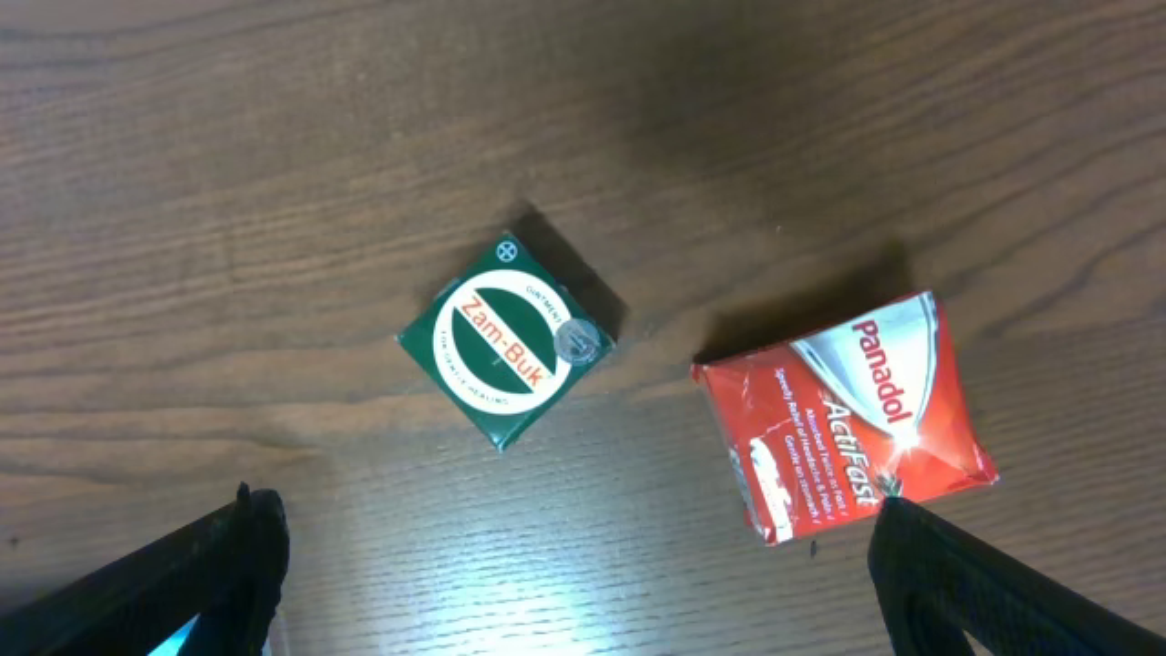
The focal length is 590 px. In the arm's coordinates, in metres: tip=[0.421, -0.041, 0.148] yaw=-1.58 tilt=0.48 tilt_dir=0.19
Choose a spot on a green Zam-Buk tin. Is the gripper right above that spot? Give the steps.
Green Zam-Buk tin: at (503, 339)
Where the gripper would land: (617, 423)
Offset right in the picture ≈ -0.043 m
Offset up in the picture ≈ 0.035 m
Picture right, in the arm's axes = (cos(yaw), sin(yaw)) = (cos(-1.58), sin(-1.58)) = (-0.009, -1.000)
Picture up, in the arm's axes = (-sin(yaw), cos(yaw)) = (1.000, -0.009)
Move = offset right · picture right + offset up · picture up = -0.043 · (-0.009, -1.000) + 0.035 · (1.000, -0.009) = (0.035, 0.043) m
New position = tip + move = (0.421, -0.041) + (0.035, 0.043) = (0.456, 0.002) m
Length of the move = √(0.035² + 0.043²) = 0.055 m
Lined up (within 0.02 m)? 0.055 ≥ 0.02, so no
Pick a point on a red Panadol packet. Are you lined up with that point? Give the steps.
Red Panadol packet: at (840, 409)
Where the gripper would land: (617, 423)
Offset right in the picture ≈ 0.081 m
Offset up in the picture ≈ 0.011 m
Picture right, in the arm's axes = (cos(yaw), sin(yaw)) = (cos(-1.58), sin(-1.58)) = (-0.009, -1.000)
Picture up, in the arm's axes = (-sin(yaw), cos(yaw)) = (1.000, -0.009)
Move = offset right · picture right + offset up · picture up = 0.081 · (-0.009, -1.000) + 0.011 · (1.000, -0.009) = (0.010, -0.081) m
New position = tip + move = (0.421, -0.041) + (0.010, -0.081) = (0.431, -0.122) m
Length of the move = √(0.010² + (-0.081)²) = 0.082 m
Lined up (within 0.02 m)? 0.082 ≥ 0.02, so no
